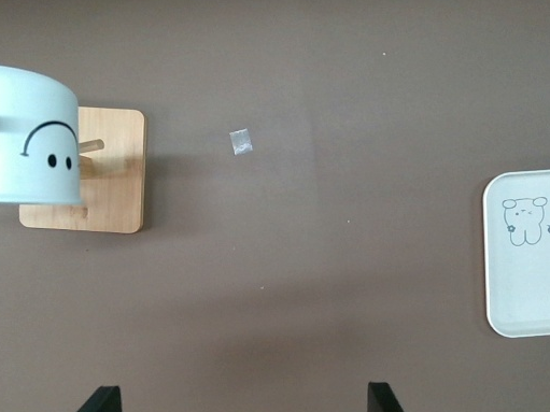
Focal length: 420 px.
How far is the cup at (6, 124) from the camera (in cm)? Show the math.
Real size ≈ 8.8 cm
Endpoints: (4, 202), (9, 67)
Size in pixels = √((9 − 4)² + (202 − 67)²) = 135 px
Depth = focal length × real size ÷ size in pixels = 420 × 8.8 ÷ 135 = 27.4 cm
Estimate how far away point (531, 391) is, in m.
0.57
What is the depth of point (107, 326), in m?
0.56
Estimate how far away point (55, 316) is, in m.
0.56
